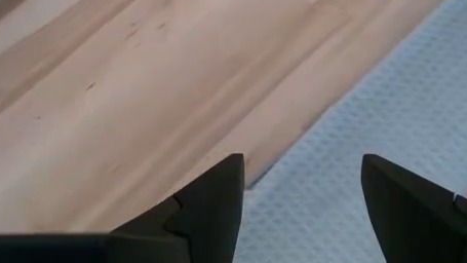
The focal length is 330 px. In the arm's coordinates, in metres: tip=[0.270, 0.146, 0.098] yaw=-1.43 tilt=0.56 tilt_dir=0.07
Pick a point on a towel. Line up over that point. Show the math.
Towel: pixel (436, 121)
Spot straight below the gripper: (284, 178)
Gap right in the image ≈ 0.105 m
Gap up in the image ≈ 0.038 m
Image right, in the arm's axes = (cos(yaw), sin(yaw)) = (cos(-1.43), sin(-1.43)) = (0.140, -0.990)
Image up, in the arm's axes = (-sin(yaw), cos(yaw)) = (0.990, 0.140)
Move = gap right × image right + gap up × image up = 0.105 × (0.140, -0.990) + 0.038 × (0.990, 0.140) = (0.052, -0.099) m
New position = tip + move = (0.270, 0.146) + (0.052, -0.099) = (0.322, 0.047) m
Length of the move = √(0.052² + (-0.099)²) = 0.112 m
Already lined up (within 0.02 m)? 0.112 ≥ 0.02, so no
